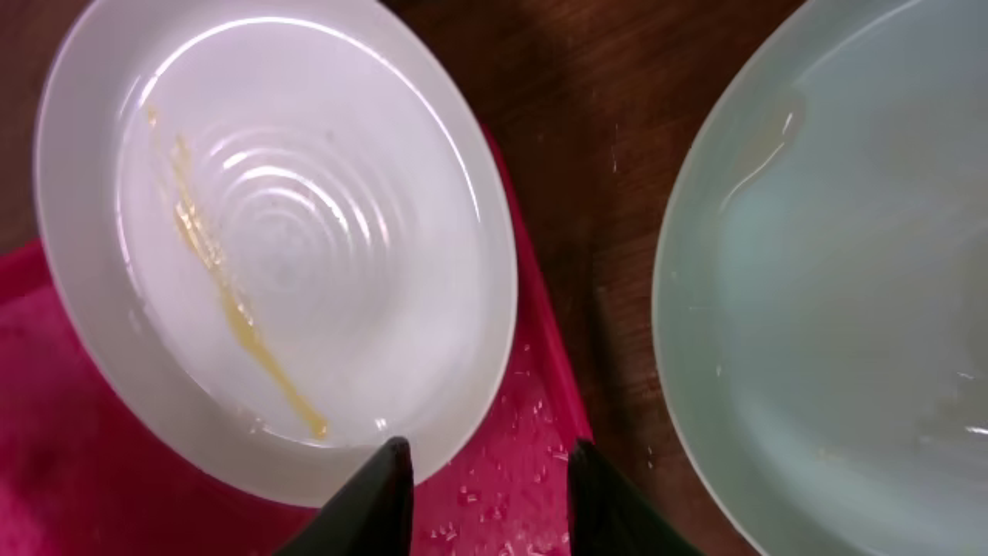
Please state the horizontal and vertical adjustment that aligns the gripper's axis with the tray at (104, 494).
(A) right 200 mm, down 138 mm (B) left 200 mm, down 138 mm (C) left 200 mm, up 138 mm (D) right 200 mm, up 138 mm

B

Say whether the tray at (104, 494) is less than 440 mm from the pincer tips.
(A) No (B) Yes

B

